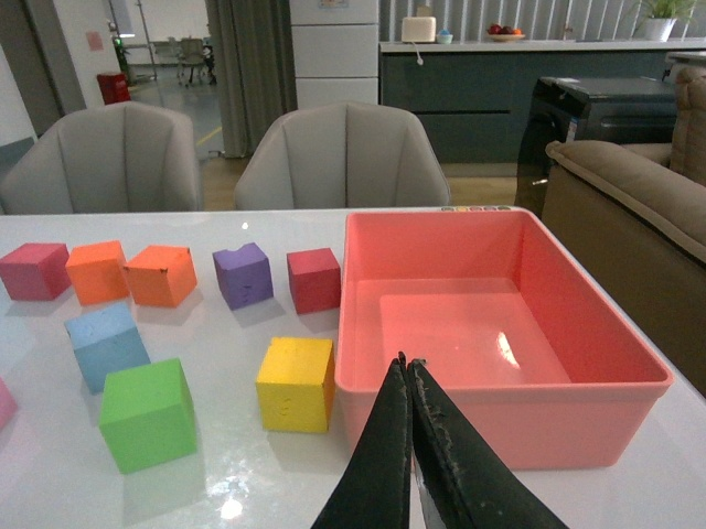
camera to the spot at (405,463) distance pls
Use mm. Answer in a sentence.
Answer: From the lens, the spot at (405,463) is about 68 mm away.
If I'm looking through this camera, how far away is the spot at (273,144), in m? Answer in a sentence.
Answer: Seen from the camera, the spot at (273,144) lies at a depth of 0.997 m.
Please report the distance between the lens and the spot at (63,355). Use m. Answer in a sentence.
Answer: The distance between the lens and the spot at (63,355) is 0.509 m.
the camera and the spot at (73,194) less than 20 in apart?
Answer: No
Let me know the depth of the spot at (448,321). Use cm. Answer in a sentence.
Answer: The depth of the spot at (448,321) is 55.0 cm.
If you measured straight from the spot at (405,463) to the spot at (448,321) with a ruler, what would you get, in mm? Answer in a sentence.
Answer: The spot at (405,463) and the spot at (448,321) are 496 mm apart.
